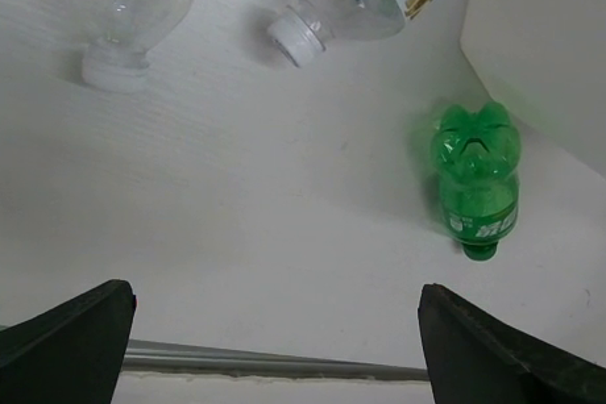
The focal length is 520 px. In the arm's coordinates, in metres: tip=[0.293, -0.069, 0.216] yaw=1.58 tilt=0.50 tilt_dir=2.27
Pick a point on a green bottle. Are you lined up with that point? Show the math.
Green bottle: pixel (476, 171)
Where the gripper would land: (151, 91)
Error right in the image ≈ 0.204 m
Error up in the image ≈ -0.065 m
Image right, in the arm's axes = (cos(yaw), sin(yaw)) = (cos(1.58), sin(1.58)) = (-0.009, 1.000)
Image up, in the arm's axes = (-sin(yaw), cos(yaw)) = (-1.000, -0.009)
Move = error right × image right + error up × image up = 0.204 × (-0.009, 1.000) + (-0.065) × (-1.000, -0.009) = (0.063, 0.205) m
New position = tip + move = (0.293, -0.069) + (0.063, 0.205) = (0.356, 0.136) m
Length of the move = √(0.063² + 0.205²) = 0.214 m
Lined up (within 0.02 m)? 0.214 ≥ 0.02, so no
